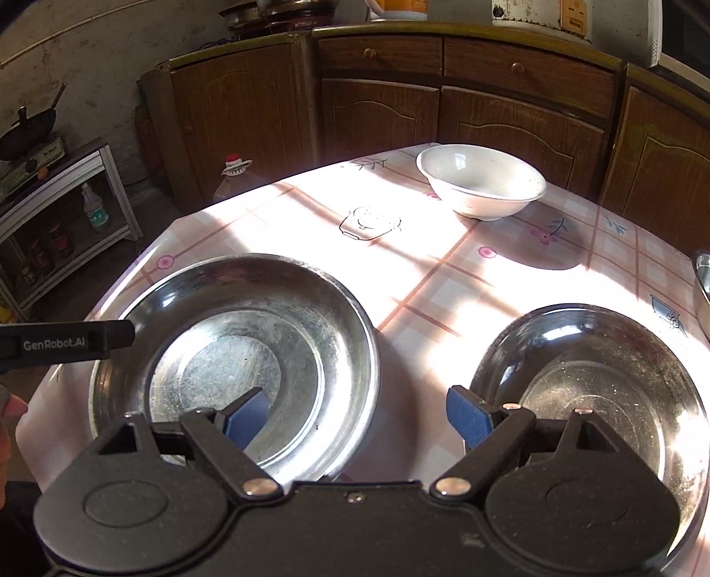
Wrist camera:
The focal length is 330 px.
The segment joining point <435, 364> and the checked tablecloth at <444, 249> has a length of 5.4 in.
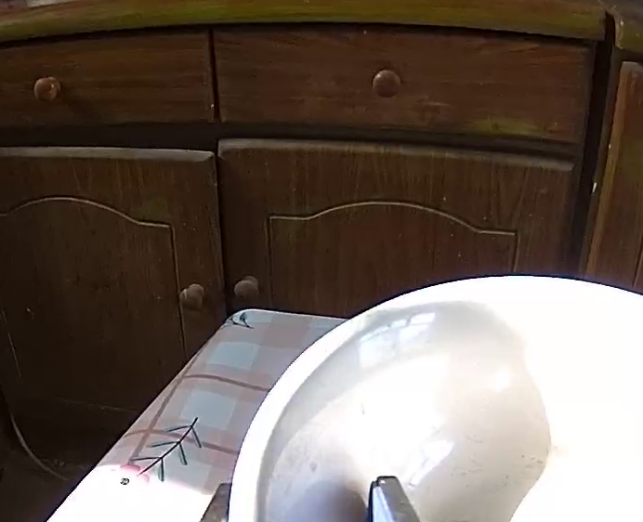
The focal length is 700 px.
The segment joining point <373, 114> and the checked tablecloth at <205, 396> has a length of 13.2 in.
